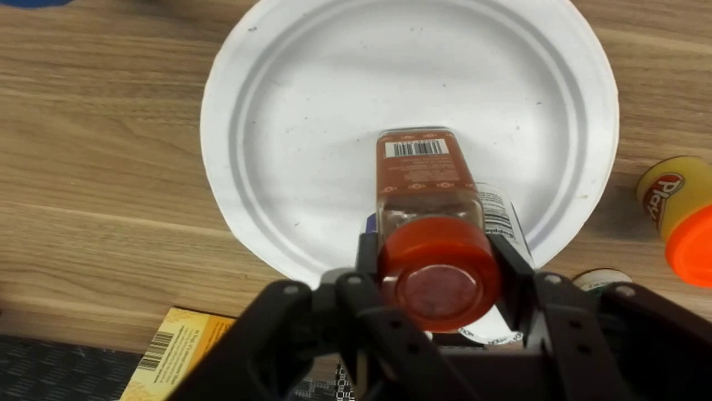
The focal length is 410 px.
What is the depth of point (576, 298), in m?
0.114
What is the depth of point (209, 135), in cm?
21.9
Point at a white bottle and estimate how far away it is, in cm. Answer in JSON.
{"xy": [497, 208], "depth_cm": 20.9}
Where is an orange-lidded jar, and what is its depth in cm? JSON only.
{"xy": [682, 218], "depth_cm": 19.2}
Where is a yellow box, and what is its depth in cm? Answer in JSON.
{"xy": [172, 356], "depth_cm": 30.6}
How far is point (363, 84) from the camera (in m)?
0.214
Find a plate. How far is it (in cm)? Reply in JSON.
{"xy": [317, 167], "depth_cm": 24.7}
